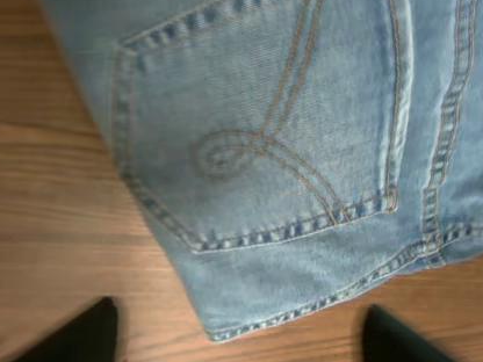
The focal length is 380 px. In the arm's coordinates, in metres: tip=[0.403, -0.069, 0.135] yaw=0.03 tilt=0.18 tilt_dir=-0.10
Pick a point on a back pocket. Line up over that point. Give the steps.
Back pocket: at (262, 82)
Going straight down, the gripper lands at: (200, 130)
Gap right in the picture ≈ 0.037 m
Gap up in the picture ≈ 0.027 m
Picture right, in the arm's axes = (cos(yaw), sin(yaw)) = (cos(0.03), sin(0.03)) = (1.000, 0.030)
Picture up, in the arm's axes = (-sin(yaw), cos(yaw)) = (-0.030, 1.000)
Move = gap right × picture right + gap up × picture up = 0.037 × (1.000, 0.030) + 0.027 × (-0.030, 1.000) = (0.036, 0.028) m
New position = tip + move = (0.403, -0.069) + (0.036, 0.028) = (0.439, -0.041) m
Distance to move = √(0.036² + 0.028²) = 0.046 m
Already lined up (within 0.02 m)? 0.046 ≥ 0.02, so no
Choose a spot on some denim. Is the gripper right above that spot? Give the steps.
Denim: at (346, 114)
Going straight down, the gripper lands at: (200, 130)
Gap right in the picture ≈ 0.089 m
Gap up in the picture ≈ 0.006 m
Picture right, in the arm's axes = (cos(yaw), sin(yaw)) = (cos(0.03), sin(0.03)) = (1.000, 0.030)
Picture up, in the arm's axes = (-sin(yaw), cos(yaw)) = (-0.030, 1.000)
Move = gap right × picture right + gap up × picture up = 0.089 × (1.000, 0.030) + 0.006 × (-0.030, 1.000) = (0.089, 0.009) m
New position = tip + move = (0.403, -0.069) + (0.089, 0.009) = (0.492, -0.060) m
Distance to move = √(0.089² + 0.009²) = 0.089 m
Lined up (within 0.02 m)? 0.089 ≥ 0.02, so no
